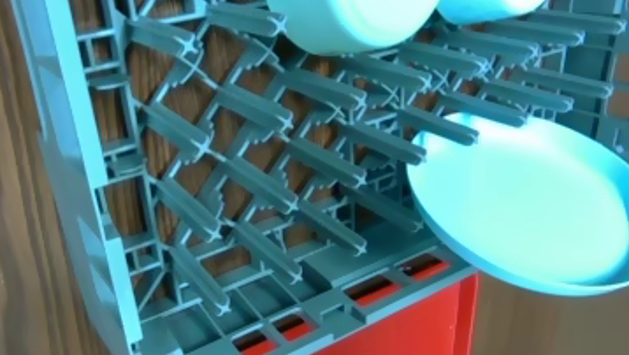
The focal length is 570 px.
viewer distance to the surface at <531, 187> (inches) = 17.9
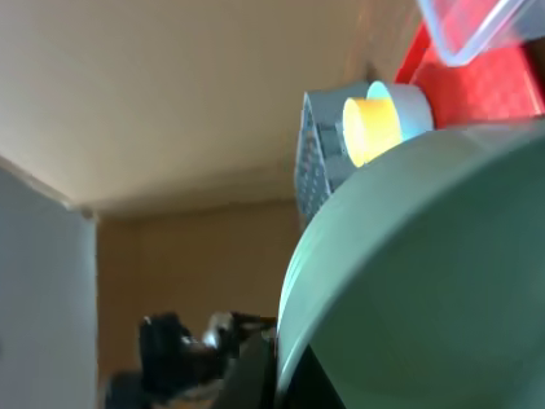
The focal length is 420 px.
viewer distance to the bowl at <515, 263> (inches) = 4.8
